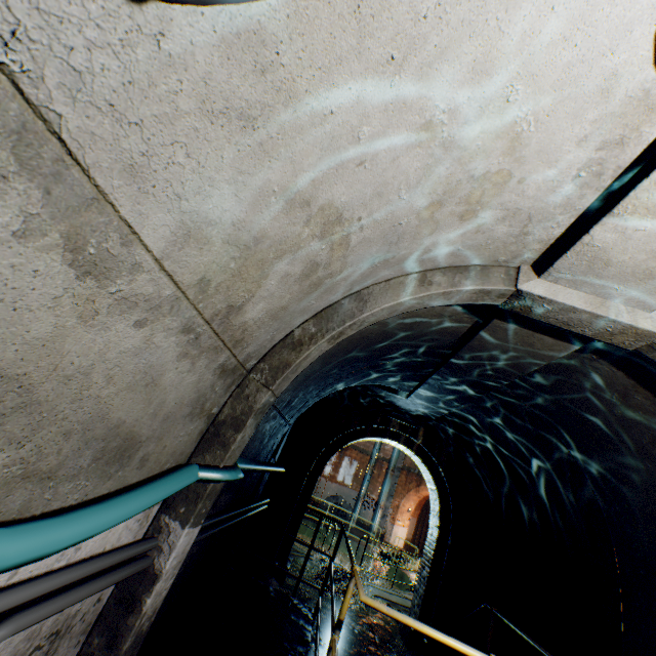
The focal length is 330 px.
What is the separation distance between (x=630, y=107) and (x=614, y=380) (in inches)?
109

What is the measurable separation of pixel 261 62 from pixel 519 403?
17.1ft

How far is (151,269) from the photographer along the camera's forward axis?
3.53ft

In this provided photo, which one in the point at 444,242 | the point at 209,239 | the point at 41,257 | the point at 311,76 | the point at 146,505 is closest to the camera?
the point at 41,257

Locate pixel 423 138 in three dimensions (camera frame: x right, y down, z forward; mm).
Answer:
(437, -861, 1494)

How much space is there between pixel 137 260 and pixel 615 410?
454 cm

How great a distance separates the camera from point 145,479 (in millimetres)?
1676

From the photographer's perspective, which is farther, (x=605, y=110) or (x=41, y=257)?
(x=605, y=110)

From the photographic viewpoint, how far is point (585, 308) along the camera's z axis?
2.46m

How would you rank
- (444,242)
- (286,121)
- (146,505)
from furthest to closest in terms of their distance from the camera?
(444,242) > (146,505) > (286,121)

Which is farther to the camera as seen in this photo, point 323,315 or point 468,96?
point 323,315

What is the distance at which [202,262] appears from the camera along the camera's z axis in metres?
1.26

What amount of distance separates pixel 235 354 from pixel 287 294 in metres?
0.47

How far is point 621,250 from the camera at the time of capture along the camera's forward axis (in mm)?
2082

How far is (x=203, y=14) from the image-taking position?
743 mm

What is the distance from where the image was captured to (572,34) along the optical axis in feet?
4.07

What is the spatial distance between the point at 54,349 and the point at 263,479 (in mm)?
4232

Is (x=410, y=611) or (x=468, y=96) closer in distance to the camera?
(x=468, y=96)

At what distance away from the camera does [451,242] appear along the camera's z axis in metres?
2.35

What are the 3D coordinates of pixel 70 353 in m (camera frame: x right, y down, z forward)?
(-0.76, 0.07, 0.96)

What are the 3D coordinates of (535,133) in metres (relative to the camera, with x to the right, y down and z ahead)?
(1.02, -0.96, 1.62)

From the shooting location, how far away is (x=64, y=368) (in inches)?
38.1

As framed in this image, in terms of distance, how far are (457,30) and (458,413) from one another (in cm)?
642
